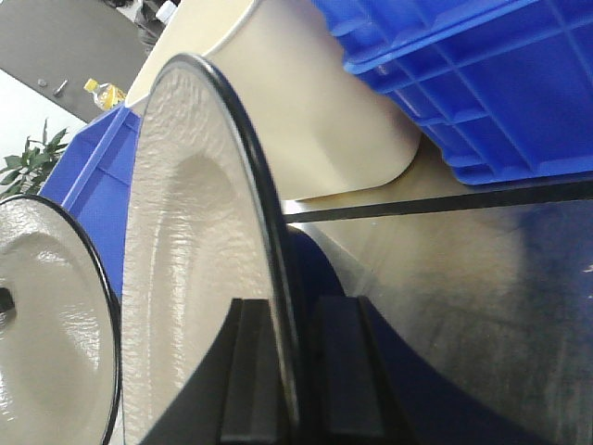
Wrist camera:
measured distance the point at (355, 410) to the point at (220, 311) (m): 0.13
the point at (355, 410) distance from lens (m): 0.08
depth to the point at (194, 135) (m): 0.18
more remote of the point at (220, 311) and the point at (147, 169): point at (147, 169)
3D distance between the point at (381, 232) and the point at (194, 135) (m): 0.29
the point at (56, 185) camera distance (m): 1.03
distance camera to the point at (381, 232) (m): 0.44
